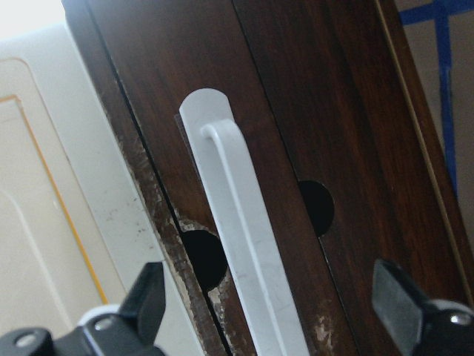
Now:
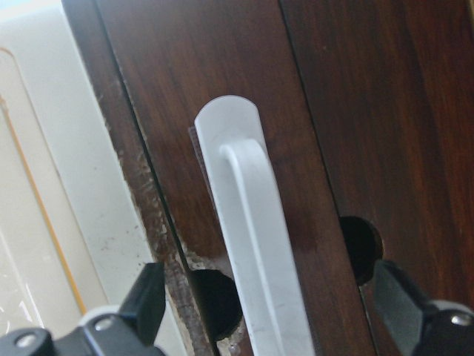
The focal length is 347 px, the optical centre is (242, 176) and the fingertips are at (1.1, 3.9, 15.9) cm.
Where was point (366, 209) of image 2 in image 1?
[318, 174]
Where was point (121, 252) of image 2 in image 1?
[123, 221]
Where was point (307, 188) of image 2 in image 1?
[271, 159]
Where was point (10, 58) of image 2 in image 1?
[24, 66]
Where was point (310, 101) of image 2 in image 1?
[267, 91]
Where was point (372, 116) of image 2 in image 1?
[315, 102]
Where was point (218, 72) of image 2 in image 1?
[195, 71]
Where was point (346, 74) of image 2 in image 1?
[293, 70]
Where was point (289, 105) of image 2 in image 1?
[252, 95]
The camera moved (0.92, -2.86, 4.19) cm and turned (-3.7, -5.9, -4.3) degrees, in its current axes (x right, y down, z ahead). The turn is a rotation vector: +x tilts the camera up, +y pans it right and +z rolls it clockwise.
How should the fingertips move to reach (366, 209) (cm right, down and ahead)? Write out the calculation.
Match in image 1: (318, 174)
Lens distortion: small
With the camera's turn undone = (318, 174) rotated by (3.7, 5.9, 4.3) degrees = (357, 158)
Shift in y = 158 - 209 = -51 px
Pixels from centre = 158 - 176 = -18 px
Depth = (focal length · move down - pixels from centre · move ahead) / shift = (347 · (-2.86) - (-18) · 4.19) / (-51) = (-992.42 - (-75.42)) / (-51) = -917 / (-51) = 18.0 cm
Right of the camera = (x - centre x) · depth / focal length = (366 - 242) · 18.0 / 347 = 6.4 cm
Down from the camera = (y - centre y) · depth / focal length = (209 - 176) · 18.0 / 347 = 1.7 cm
Offset = (right, down, depth) - fingertips = (6.4, 1.7, 18.0) - (1.1, 3.9, 15.9) = (5.3, -2.2, 2.1) cm
Between the fingers? no
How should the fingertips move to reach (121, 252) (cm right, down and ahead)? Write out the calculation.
Match in image 1: (123, 221)
Lens distortion: small
With the camera's turn undone = (123, 221) rotated by (3.7, 5.9, 4.3) degrees = (160, 190)
Shift in y = 190 - 252 = -62 px
Pixels from centre = 190 - 176 = 14 px
Depth = (focal length · move down - pixels from centre · move ahead) / shift = (347 · (-2.86) - 14 · 4.19) / (-62) = (-992.42 - 58.66) / (-62) = -1051.08 / (-62) = 17.0 cm
Right of the camera = (x - centre x) · depth / focal length = (121 - 242) · 17.0 / 347 = -5.9 cm
Down from the camera = (y - centre y) · depth / focal length = (252 - 176) · 17.0 / 347 = 3.7 cm
Offset = (right, down, depth) - fingertips = (-5.9, 3.7, 17.0) - (1.1, 3.9, 15.9) = (-7.0, -0.2, 1.1) cm
Between the fingers? no
